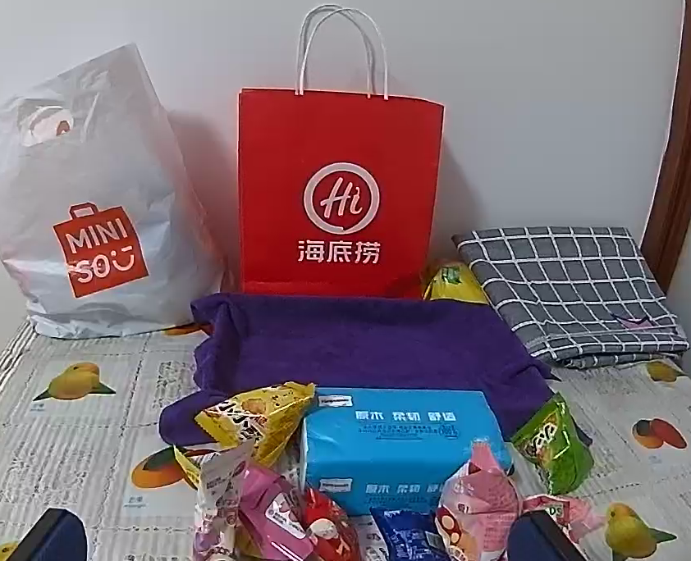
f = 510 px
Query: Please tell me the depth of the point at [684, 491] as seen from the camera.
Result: 384 millimeters
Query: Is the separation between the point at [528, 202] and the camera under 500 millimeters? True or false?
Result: False
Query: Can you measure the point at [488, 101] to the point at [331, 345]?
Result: 399 millimeters
